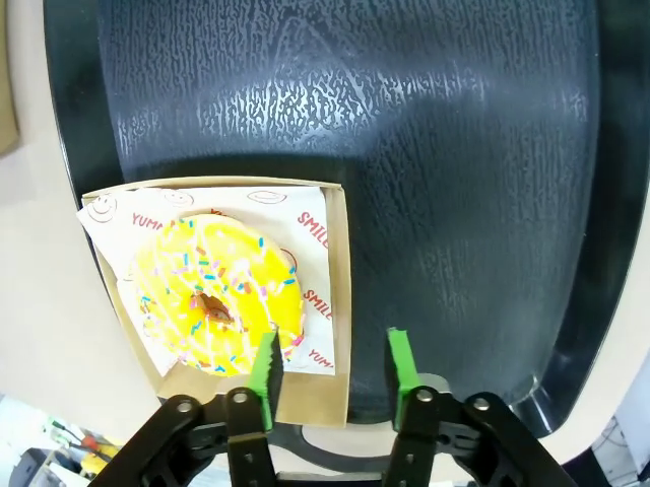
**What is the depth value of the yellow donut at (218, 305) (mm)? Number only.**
178

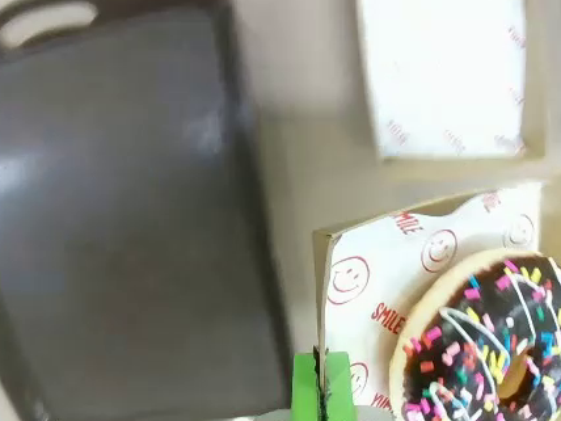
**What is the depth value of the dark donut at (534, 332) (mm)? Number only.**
165

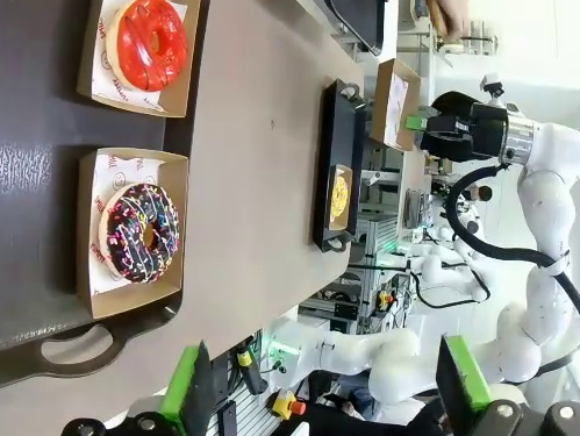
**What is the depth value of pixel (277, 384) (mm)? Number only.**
1127

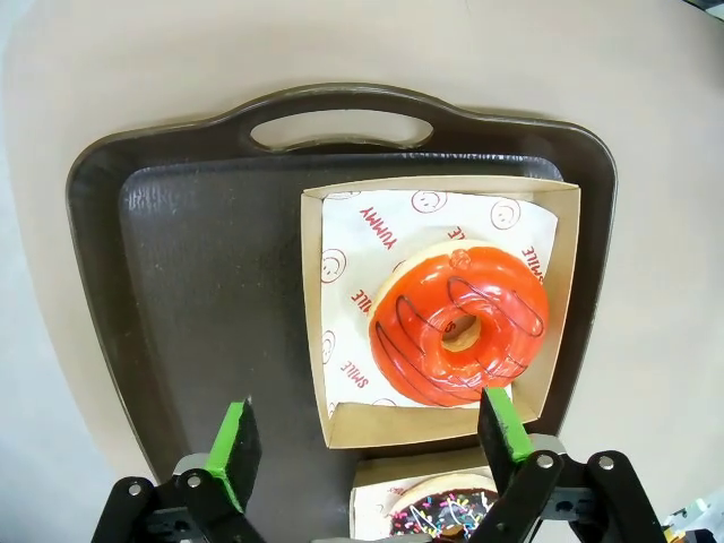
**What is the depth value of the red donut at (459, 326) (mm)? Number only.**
201

